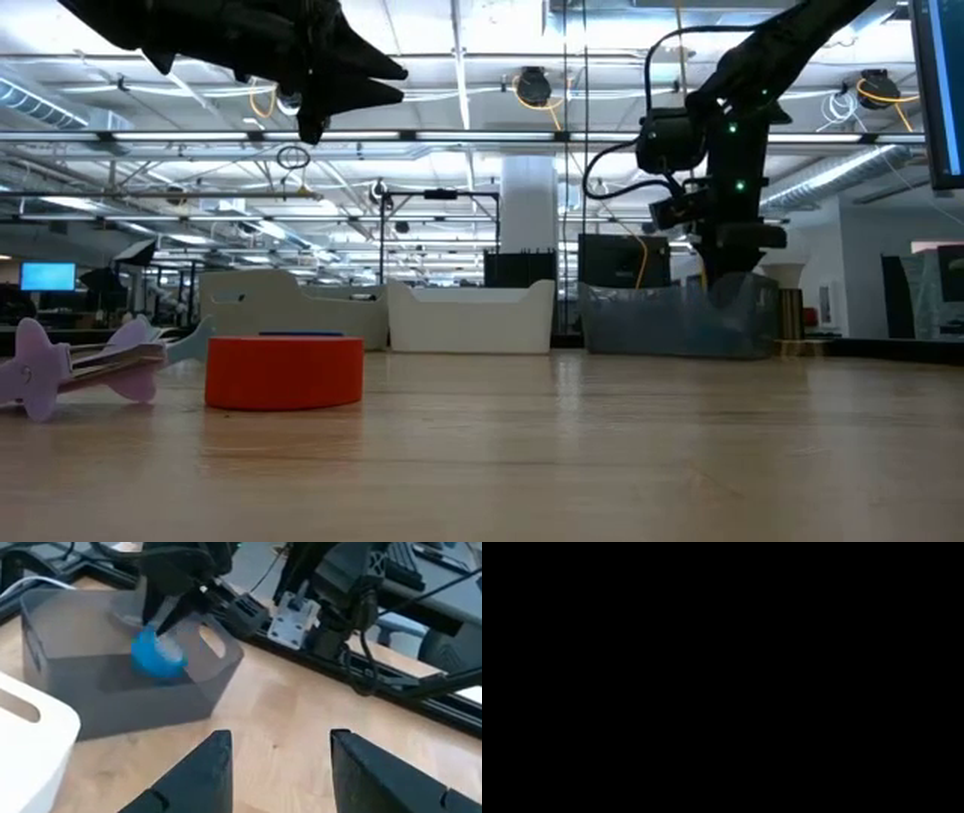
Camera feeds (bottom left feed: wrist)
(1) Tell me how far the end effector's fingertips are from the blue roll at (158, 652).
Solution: 41.0 cm
